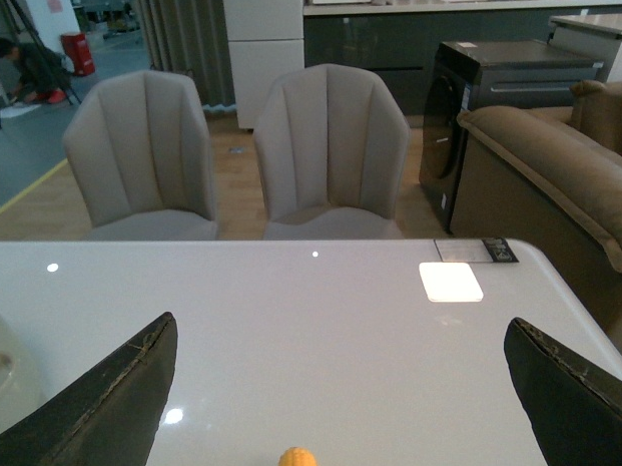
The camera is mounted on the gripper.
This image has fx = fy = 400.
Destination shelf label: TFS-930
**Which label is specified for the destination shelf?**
The destination shelf label is TFS-930.

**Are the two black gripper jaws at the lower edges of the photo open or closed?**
The gripper jaws are open.

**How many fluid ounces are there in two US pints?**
There are 32 US fluid ounces in two US pints.

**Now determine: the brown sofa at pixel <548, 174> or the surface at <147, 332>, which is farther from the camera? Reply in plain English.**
I think the brown sofa at pixel <548, 174>.

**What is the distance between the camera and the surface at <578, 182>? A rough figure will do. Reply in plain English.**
It's about 110cm away.

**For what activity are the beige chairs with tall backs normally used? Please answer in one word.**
Sitting

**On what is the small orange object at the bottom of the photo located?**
The small orange object is on the white table.

